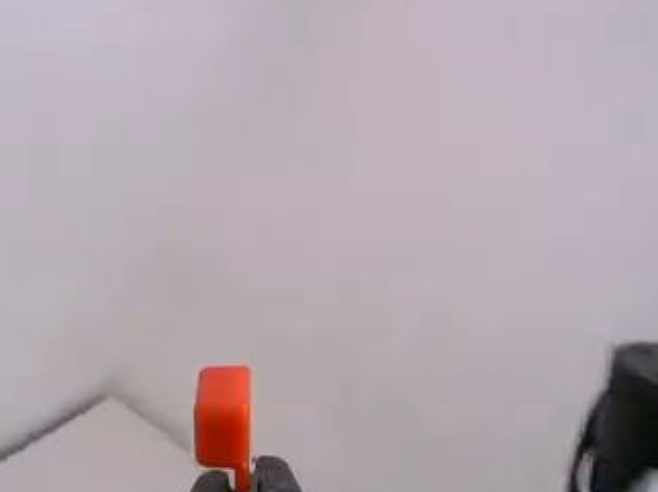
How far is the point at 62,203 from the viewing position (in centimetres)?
71.3

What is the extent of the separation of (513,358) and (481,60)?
0.343 m

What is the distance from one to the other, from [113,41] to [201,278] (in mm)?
450

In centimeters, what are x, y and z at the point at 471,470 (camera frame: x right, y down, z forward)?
(16.7, 26.8, 98.7)

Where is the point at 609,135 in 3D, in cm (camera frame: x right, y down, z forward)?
(29.8, -11.9, 88.6)

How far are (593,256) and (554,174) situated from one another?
0.099m

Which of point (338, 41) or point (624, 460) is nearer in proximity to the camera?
point (624, 460)

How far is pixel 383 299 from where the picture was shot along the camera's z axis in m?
0.985

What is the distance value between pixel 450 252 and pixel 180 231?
33.9cm

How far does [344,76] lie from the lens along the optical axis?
0.955m

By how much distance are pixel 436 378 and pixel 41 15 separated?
0.634 metres

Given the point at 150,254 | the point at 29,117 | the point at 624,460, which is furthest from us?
the point at 150,254

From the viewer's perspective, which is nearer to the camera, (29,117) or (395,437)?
(29,117)

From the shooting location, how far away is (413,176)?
951mm

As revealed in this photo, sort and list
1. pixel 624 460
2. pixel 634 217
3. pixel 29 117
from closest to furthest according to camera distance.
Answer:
pixel 624 460
pixel 29 117
pixel 634 217

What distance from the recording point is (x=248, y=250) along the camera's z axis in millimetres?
1021

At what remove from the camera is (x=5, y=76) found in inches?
21.67

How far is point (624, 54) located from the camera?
0.869 meters

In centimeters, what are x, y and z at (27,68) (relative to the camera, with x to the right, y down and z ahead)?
(-22.4, -13.2, 56.7)

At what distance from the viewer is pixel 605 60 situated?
2.870ft

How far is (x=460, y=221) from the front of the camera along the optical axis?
3.097 feet

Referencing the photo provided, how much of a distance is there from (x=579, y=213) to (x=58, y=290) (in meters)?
0.567

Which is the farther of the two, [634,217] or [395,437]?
[395,437]
